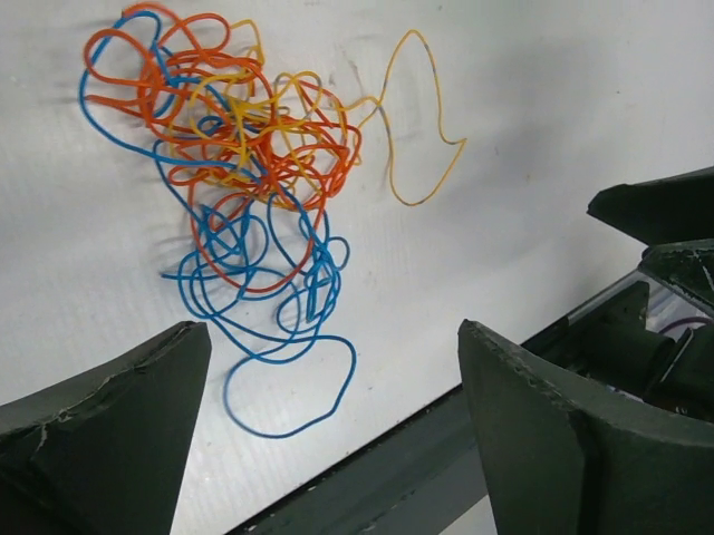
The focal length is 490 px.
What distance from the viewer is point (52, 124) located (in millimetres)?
184

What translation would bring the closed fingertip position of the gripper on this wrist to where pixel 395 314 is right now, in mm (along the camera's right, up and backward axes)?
(33, -12, -170)

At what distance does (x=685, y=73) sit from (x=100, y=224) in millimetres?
540

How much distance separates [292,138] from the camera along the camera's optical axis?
0.248 metres

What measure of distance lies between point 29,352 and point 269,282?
0.377 ft

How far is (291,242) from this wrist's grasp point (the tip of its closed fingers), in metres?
0.120

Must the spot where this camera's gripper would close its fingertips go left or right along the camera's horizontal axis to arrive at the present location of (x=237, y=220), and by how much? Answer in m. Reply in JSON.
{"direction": "left", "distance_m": 0.052}

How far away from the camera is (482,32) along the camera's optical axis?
1.009ft

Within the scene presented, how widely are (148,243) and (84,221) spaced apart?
0.029 meters

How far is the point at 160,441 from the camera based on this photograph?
0.107 meters

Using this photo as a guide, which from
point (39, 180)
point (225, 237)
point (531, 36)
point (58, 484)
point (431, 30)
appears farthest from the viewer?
point (531, 36)

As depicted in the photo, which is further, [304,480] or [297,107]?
[304,480]

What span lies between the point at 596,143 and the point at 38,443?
0.445 m

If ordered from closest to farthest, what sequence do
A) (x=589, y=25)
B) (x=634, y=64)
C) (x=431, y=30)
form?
1. (x=431, y=30)
2. (x=589, y=25)
3. (x=634, y=64)

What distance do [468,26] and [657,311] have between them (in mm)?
412

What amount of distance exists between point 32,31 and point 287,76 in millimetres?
109

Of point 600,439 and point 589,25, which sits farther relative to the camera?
point 589,25

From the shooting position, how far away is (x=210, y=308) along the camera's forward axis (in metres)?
0.241

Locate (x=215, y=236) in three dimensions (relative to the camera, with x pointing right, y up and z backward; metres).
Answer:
(-0.071, 0.015, -0.234)

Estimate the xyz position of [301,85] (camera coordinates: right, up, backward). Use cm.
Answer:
(-2.9, 9.3, -24.3)

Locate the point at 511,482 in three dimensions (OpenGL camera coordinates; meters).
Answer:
(0.034, -0.047, -0.105)

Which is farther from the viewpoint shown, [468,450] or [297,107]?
[468,450]

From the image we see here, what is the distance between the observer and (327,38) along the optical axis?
0.806ft

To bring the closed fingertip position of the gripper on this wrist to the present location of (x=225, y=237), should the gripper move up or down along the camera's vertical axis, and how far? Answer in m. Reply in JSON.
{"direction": "up", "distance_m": 0.035}

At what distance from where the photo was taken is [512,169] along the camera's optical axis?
0.355 m

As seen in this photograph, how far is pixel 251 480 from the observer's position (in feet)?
0.925

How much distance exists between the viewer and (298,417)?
292mm
